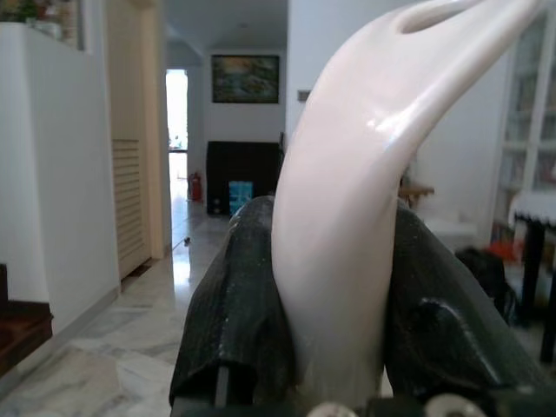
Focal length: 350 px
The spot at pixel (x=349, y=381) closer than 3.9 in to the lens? Yes.
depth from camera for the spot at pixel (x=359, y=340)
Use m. Roughly 0.06 m.
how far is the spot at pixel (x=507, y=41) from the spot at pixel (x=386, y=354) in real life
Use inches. Roughly 3 in.
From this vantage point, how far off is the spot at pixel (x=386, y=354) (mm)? Roughly 65 mm.
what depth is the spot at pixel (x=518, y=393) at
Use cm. Roughly 7 cm.
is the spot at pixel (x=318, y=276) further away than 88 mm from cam No.
